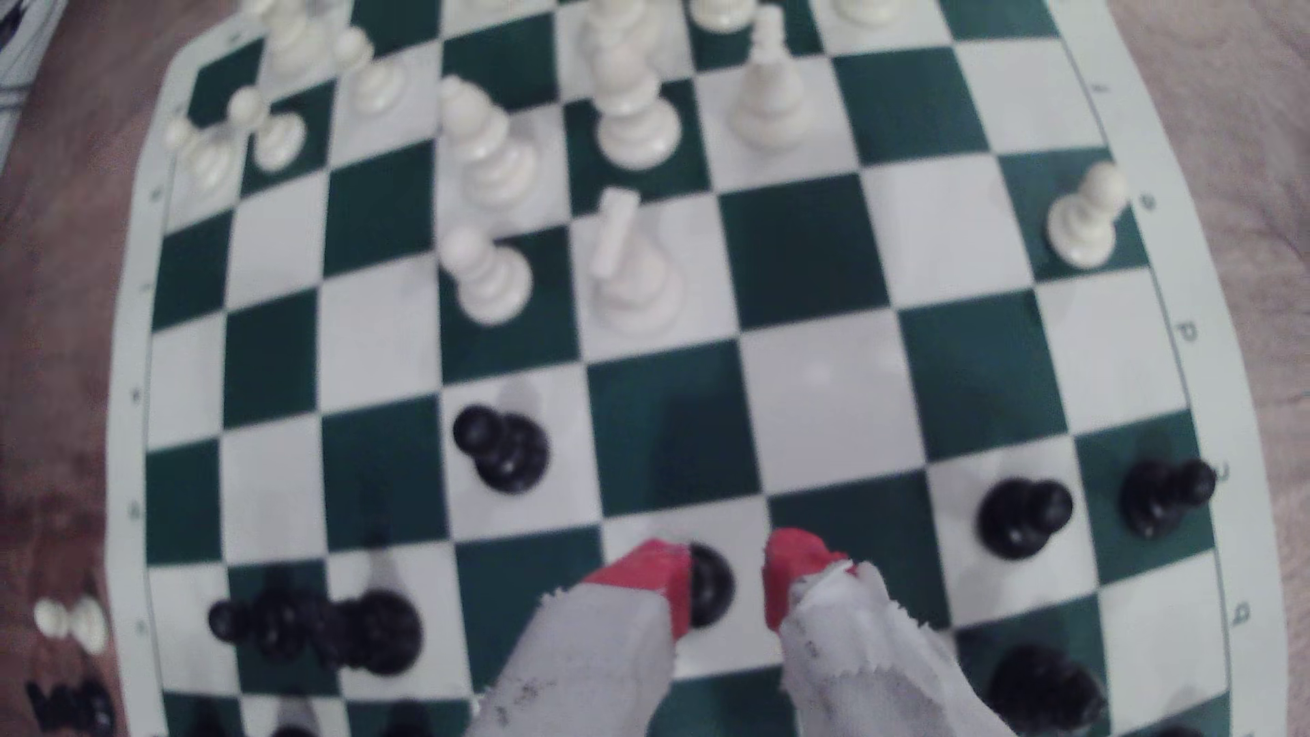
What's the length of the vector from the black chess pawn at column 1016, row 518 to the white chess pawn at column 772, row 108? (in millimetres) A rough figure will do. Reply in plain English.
Looks like 110 millimetres.
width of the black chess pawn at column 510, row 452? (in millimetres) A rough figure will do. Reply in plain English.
Something like 17 millimetres.
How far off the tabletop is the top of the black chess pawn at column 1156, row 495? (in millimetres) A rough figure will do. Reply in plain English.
Its top is 33 millimetres up.
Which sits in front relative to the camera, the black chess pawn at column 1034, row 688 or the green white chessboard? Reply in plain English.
The black chess pawn, it seems.
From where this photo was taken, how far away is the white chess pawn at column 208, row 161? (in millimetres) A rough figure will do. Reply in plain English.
It's 225 millimetres away.
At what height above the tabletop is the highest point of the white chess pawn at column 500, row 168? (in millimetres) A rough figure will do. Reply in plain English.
Its top is 39 millimetres up.
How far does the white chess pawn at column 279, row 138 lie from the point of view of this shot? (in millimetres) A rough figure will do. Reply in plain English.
Somewhere near 222 millimetres.
